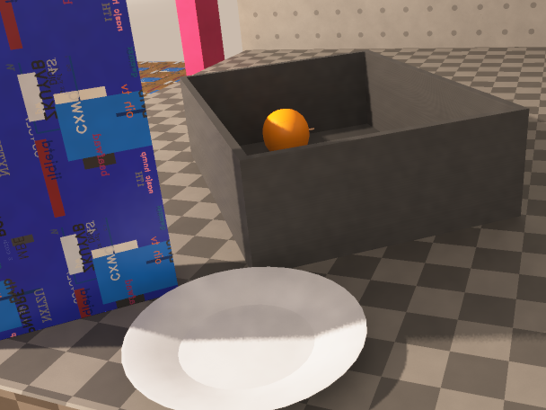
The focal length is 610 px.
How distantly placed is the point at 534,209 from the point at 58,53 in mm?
508

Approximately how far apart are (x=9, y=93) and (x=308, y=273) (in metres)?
0.288

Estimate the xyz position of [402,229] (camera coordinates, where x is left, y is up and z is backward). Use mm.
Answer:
(-133, -25, -624)

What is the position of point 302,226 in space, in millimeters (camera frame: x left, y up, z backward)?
(-28, -20, -591)

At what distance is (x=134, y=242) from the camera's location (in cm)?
55.0

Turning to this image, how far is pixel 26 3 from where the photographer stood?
45.4 cm

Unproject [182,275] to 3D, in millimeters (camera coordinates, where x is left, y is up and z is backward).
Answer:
(89, -70, -612)

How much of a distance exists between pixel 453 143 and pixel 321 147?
0.138 m

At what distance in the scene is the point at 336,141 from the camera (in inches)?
22.50

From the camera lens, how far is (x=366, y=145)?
577 mm

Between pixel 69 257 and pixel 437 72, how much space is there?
0.986 metres

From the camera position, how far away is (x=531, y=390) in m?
0.420

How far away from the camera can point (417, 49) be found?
1551mm

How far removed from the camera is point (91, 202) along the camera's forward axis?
52.3 cm

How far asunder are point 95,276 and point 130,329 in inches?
2.83

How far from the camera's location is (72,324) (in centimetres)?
55.2

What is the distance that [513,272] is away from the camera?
1.832 feet
